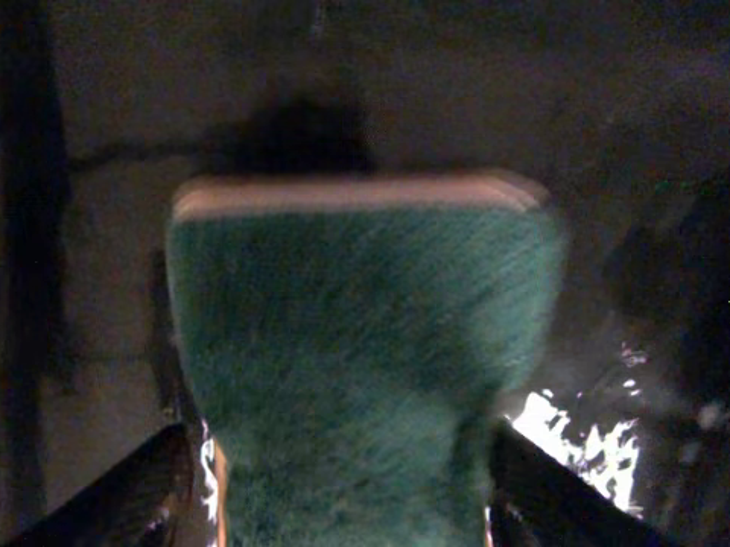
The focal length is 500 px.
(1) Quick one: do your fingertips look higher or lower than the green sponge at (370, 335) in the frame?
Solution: Lower.
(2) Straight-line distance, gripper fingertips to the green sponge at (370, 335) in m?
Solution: About 0.025 m.
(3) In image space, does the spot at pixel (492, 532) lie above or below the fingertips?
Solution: Below.
